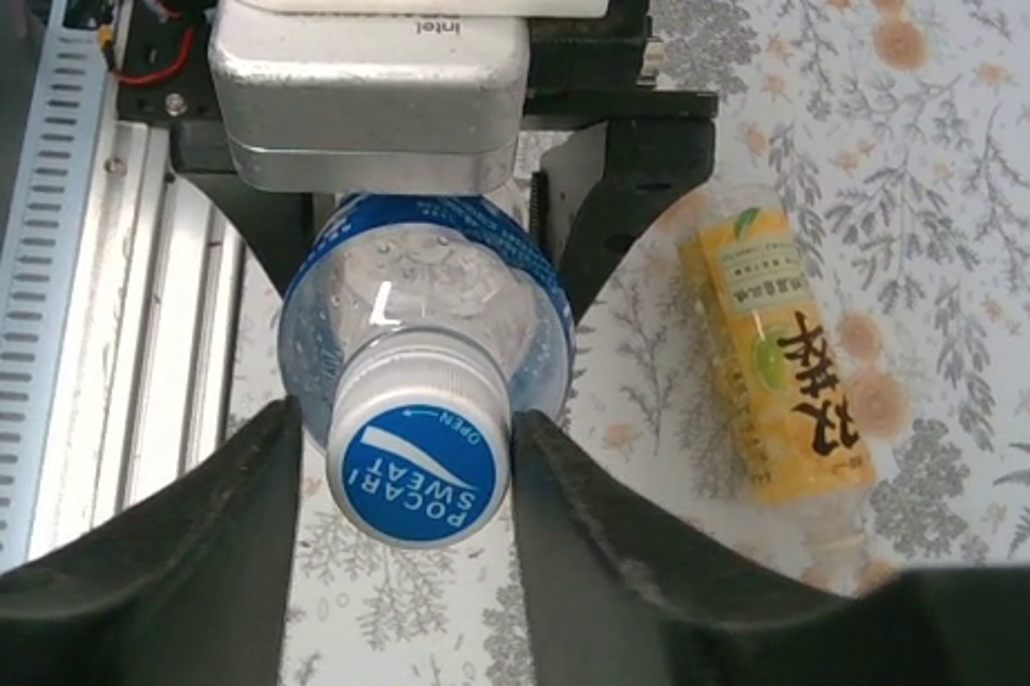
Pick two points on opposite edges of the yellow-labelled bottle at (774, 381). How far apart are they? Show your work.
Real size ≈ 5.8 cm
Edge pixels: (726, 398), (834, 360)
Apparent size = √((834 - 726)² + (398 - 360)²) = 114 px
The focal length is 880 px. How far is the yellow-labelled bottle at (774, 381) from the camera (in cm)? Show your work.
Distance from the camera = focal length · real size / apparent size = 880 · 5.8 / 114 = 44.8 cm
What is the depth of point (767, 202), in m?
0.556
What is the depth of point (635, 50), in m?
0.117
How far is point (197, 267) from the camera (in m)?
0.502
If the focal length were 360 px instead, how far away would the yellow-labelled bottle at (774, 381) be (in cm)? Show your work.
Distance from the camera = focal length · real size / apparent size = 360 · 5.8 / 114 = 18.3 cm
